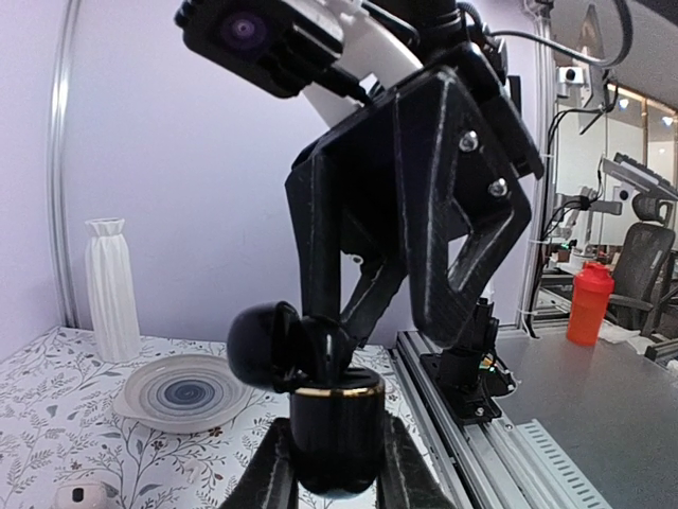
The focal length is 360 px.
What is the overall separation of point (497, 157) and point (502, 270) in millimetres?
677

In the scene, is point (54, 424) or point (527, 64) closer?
point (54, 424)

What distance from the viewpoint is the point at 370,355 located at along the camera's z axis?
0.620 meters

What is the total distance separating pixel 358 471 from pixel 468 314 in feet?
0.169

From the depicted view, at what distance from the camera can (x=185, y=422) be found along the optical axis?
38.9 centimetres

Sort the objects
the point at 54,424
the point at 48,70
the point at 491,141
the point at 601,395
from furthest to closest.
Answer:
the point at 48,70 → the point at 601,395 → the point at 54,424 → the point at 491,141

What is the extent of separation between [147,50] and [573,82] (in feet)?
2.905

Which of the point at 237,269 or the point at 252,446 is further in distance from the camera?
the point at 237,269

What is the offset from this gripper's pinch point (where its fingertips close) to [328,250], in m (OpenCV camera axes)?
(-0.003, -0.051, 0.028)

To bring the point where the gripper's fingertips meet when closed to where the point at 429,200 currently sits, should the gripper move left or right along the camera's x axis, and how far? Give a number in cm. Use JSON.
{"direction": "right", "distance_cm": 2.4}

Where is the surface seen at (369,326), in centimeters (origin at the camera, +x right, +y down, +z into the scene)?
(1.2, 2.7, 12.7)

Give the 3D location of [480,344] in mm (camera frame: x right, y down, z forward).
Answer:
(200, 130, 461)

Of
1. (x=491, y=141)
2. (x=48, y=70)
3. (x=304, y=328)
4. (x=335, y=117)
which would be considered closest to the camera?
(x=304, y=328)

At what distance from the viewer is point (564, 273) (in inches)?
45.49

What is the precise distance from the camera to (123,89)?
0.595 metres

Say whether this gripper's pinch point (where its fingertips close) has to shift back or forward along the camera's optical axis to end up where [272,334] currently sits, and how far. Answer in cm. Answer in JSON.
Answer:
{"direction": "back", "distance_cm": 1.9}

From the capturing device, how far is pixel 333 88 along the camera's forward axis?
0.132 metres

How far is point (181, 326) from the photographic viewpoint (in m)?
0.694

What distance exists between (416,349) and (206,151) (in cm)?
53.9

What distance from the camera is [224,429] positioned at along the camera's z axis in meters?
0.400

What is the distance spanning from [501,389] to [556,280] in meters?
0.780

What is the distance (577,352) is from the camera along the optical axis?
1.953 ft

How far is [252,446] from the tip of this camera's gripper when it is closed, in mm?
347

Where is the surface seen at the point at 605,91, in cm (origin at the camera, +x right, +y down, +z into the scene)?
(47.4, -27.7, 47.1)

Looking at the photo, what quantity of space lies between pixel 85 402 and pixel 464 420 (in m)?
0.526

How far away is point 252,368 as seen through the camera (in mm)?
73

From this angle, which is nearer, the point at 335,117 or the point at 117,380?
the point at 335,117
